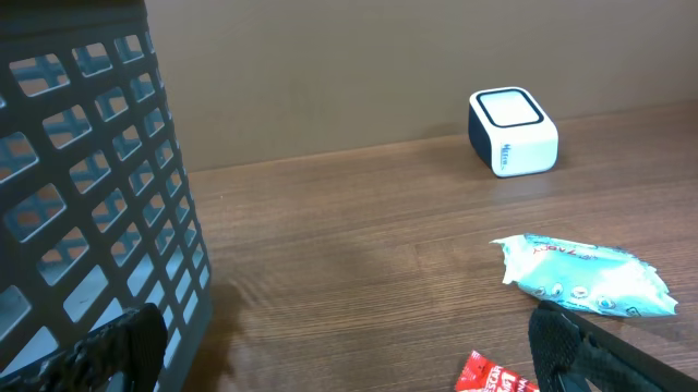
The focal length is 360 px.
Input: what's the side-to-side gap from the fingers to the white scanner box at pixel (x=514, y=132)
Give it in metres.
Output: Right: 0.211 metres
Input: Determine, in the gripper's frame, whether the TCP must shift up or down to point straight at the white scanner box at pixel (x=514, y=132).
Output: Down
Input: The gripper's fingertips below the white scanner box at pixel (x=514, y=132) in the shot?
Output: Yes
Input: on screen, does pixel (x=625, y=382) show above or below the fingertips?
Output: Below
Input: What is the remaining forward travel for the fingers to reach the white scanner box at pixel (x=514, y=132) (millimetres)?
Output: About 375 millimetres
